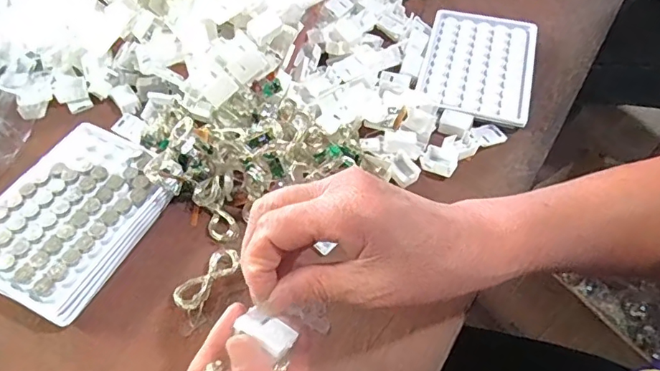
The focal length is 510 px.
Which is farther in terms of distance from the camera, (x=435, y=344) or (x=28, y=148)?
(x=28, y=148)

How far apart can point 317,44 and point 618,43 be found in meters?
0.63

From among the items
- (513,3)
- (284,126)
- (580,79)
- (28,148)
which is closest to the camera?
(284,126)

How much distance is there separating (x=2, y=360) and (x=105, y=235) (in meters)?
0.10

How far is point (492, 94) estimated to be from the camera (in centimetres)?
44.2

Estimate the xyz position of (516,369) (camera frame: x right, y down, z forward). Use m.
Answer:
(0.285, 0.283, 0.777)

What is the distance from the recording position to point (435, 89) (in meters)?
0.45

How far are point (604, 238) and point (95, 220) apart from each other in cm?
31.6

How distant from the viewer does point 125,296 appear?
339 mm

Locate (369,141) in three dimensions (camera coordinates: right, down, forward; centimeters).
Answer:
(3.2, -3.5, 40.6)

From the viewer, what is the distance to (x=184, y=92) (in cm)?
41.3

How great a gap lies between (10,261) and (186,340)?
124 mm

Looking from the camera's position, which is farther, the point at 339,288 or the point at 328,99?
the point at 328,99

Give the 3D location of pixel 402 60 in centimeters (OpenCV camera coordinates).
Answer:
(6.7, -11.6, 47.0)

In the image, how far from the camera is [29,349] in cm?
31.9

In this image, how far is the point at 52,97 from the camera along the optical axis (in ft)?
1.45

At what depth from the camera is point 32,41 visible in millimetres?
453

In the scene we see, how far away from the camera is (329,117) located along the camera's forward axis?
0.41 metres

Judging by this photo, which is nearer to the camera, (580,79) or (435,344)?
(435,344)

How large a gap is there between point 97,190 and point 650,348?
3.358ft

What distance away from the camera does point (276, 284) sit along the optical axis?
0.780 feet

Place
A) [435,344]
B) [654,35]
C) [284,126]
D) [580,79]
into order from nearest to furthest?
1. [435,344]
2. [284,126]
3. [580,79]
4. [654,35]

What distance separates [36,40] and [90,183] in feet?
0.60
